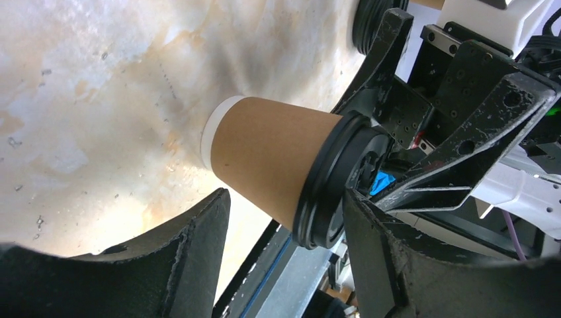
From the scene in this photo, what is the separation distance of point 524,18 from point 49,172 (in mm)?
247

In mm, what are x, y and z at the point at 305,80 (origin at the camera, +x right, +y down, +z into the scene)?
(21, -80, 293)

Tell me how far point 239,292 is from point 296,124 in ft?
0.90

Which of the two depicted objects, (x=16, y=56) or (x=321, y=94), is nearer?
(x=16, y=56)

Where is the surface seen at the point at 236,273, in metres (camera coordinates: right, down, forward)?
(-0.060, 0.140, 0.347)

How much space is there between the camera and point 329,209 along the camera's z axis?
0.15 m

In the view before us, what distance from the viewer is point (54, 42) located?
103 mm

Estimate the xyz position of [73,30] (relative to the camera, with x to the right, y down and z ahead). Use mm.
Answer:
(-80, -49, 107)

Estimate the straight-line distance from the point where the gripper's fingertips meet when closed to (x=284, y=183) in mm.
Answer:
8

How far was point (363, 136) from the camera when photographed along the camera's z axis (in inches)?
6.09

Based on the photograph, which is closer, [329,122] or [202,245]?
[202,245]

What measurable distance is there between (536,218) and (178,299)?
48.7 cm

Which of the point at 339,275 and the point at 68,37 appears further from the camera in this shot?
the point at 339,275

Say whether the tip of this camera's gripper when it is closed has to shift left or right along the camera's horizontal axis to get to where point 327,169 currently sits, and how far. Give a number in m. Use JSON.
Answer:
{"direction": "right", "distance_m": 0.021}

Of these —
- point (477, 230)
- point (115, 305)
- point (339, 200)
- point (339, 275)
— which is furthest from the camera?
point (477, 230)

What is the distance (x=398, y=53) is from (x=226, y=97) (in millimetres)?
134

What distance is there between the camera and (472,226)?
10.812 ft

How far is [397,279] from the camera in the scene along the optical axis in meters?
0.08

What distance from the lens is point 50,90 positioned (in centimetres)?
10.8

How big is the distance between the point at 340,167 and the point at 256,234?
21.4 centimetres

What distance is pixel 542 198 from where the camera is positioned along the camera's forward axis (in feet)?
1.26

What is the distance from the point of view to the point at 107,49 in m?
0.12

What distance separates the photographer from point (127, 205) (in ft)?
0.52

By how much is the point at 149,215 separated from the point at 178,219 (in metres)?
0.09

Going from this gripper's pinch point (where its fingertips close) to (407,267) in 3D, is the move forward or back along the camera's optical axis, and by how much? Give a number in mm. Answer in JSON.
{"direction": "back", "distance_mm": 79}

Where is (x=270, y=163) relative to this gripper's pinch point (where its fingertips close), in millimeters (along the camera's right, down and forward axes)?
(-8, -17, 11)

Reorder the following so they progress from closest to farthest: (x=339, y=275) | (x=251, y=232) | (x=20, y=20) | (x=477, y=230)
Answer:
(x=20, y=20)
(x=251, y=232)
(x=339, y=275)
(x=477, y=230)
